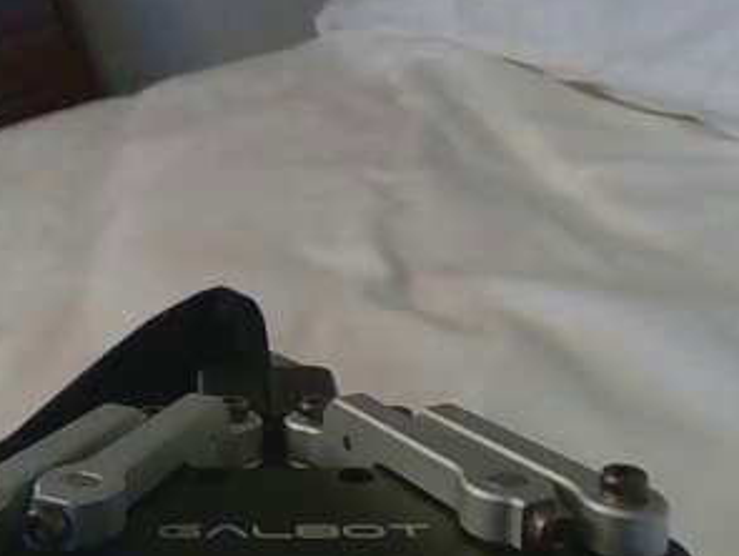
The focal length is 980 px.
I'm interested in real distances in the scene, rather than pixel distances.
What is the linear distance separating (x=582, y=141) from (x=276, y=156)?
21.9 centimetres

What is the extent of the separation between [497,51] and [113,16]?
8.324 ft

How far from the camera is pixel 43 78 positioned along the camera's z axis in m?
2.652

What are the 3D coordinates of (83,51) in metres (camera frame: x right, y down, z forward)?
(-0.809, -0.643, 2.666)

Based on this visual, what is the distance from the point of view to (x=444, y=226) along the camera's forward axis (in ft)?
1.810

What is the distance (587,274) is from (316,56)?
0.842 meters

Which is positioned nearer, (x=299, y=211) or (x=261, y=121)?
(x=299, y=211)

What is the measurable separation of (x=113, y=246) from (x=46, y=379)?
16.9 centimetres

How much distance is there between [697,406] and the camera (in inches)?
14.63

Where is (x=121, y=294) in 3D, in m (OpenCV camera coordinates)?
(-0.147, 0.010, 0.575)

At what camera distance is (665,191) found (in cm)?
54.0

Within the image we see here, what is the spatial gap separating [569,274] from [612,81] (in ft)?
0.792

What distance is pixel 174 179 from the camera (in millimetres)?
757

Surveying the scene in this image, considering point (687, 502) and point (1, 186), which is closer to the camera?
point (687, 502)

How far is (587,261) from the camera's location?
0.488 metres

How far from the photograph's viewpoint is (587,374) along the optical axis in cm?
40.1

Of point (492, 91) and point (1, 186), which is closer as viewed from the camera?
point (492, 91)

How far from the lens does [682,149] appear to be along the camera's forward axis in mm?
579

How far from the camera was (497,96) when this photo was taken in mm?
751

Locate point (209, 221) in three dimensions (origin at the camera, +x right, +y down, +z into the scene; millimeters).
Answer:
(-105, -37, 639)

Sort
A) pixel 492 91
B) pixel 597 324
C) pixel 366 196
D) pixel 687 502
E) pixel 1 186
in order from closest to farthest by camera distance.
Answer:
pixel 687 502
pixel 597 324
pixel 366 196
pixel 492 91
pixel 1 186

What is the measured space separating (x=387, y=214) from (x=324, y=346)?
5.43 inches

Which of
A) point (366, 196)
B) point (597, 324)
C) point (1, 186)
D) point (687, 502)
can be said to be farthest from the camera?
point (1, 186)
